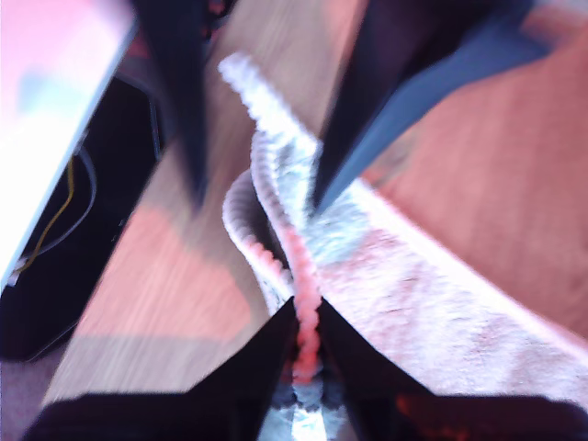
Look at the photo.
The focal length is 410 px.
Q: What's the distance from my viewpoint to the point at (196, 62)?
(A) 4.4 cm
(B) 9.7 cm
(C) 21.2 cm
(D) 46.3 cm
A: B
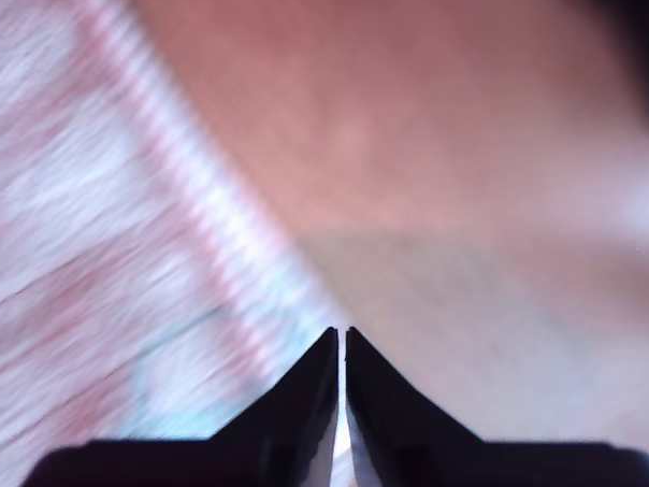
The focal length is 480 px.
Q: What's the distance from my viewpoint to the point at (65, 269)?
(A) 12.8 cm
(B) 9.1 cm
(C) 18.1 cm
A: C
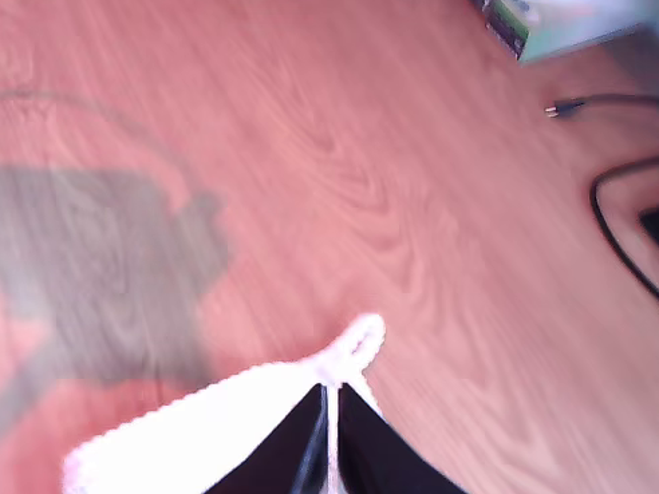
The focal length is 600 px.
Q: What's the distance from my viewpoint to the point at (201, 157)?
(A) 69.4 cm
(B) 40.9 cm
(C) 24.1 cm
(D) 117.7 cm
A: B
